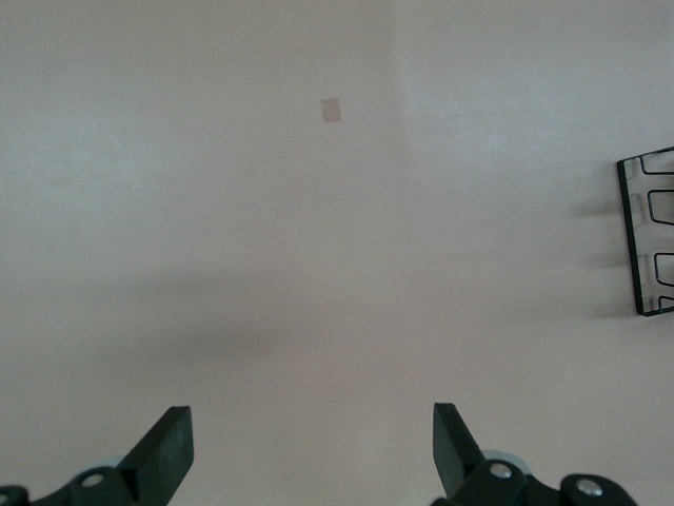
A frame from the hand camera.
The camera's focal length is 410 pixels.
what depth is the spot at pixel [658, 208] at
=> Close to 22.2 inches.
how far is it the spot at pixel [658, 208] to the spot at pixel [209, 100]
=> Best guess: 25.0 inches.
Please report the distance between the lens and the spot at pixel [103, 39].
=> It's about 21.0 inches away.
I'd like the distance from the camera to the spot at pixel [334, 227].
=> Approximately 22.4 inches.
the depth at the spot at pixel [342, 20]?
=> Estimated at 20.8 inches.
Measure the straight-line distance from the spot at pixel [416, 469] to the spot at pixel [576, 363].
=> Somewhere around 11.4 inches.
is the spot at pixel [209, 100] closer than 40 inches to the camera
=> yes
